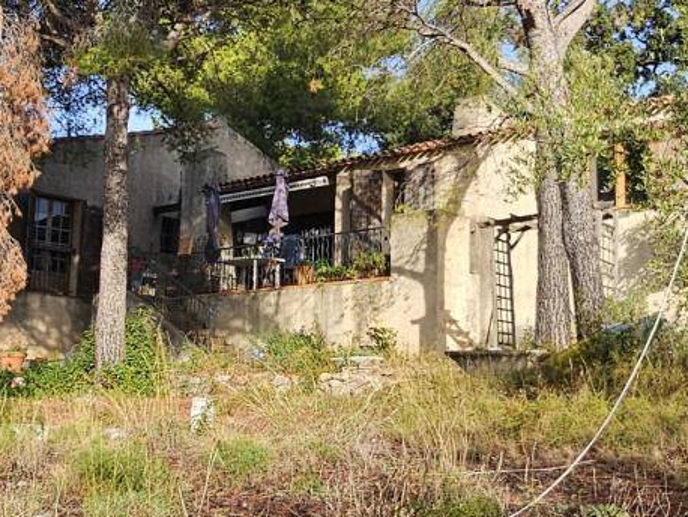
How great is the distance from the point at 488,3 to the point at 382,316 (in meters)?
5.64

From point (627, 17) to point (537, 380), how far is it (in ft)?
46.0

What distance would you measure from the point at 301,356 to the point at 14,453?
25.8ft

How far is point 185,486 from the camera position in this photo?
597 centimetres

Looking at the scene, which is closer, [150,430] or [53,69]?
[150,430]

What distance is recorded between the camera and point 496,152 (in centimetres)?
1698

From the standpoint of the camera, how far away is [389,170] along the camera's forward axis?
59.6ft

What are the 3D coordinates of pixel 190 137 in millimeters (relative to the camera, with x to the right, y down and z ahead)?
(-2779, -2184, 17546)

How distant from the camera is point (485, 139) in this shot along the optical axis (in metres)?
16.6

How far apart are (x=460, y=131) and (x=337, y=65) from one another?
3.95 metres

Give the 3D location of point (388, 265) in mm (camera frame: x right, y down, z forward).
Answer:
(780, 115, 17275)

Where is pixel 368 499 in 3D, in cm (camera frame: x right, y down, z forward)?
(13, 129, 524)

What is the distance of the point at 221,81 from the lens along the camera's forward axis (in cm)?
1424

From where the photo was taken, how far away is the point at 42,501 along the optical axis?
5.98 metres

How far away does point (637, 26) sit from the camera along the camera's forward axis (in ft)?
84.0

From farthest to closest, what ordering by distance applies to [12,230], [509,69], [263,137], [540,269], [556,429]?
1. [263,137]
2. [12,230]
3. [509,69]
4. [540,269]
5. [556,429]

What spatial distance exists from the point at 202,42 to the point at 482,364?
6.13 meters

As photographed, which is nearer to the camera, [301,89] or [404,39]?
[404,39]

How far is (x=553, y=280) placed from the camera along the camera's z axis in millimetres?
12416

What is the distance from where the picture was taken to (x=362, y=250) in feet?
59.9

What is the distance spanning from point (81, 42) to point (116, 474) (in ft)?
28.1

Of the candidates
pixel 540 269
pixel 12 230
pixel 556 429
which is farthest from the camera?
pixel 12 230

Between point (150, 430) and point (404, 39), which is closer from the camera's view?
point (150, 430)
